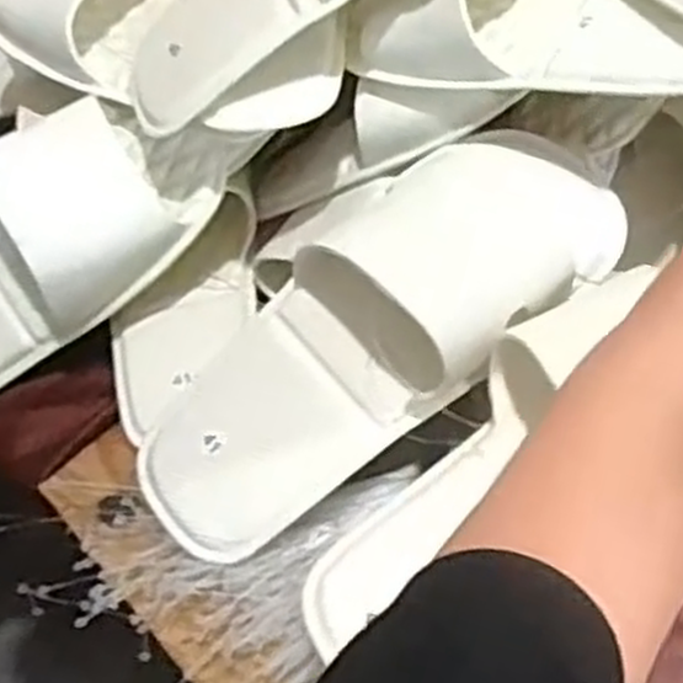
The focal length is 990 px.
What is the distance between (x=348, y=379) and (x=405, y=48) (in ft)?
0.57

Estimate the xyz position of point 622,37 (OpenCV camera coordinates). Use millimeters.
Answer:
(140, -152, 470)

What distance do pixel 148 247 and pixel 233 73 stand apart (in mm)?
117

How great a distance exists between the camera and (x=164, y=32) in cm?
55.5

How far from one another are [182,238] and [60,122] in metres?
0.09

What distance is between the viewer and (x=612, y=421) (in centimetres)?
28.9

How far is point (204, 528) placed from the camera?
51.2cm

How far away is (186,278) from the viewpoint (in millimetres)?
612

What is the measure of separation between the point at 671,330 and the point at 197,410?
0.950 feet

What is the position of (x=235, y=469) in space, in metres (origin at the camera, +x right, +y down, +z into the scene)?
(-0.051, 0.063, 0.516)

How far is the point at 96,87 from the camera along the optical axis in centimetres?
57.6

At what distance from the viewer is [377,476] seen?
0.50m

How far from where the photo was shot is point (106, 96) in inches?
22.66

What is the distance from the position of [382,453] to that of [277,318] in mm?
89

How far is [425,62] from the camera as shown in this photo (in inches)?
19.97

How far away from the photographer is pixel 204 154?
1.858 ft

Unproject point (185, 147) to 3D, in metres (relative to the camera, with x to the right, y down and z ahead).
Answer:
(-0.088, -0.113, 0.582)

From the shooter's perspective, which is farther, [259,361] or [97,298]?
[97,298]

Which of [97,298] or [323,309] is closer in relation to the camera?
[323,309]
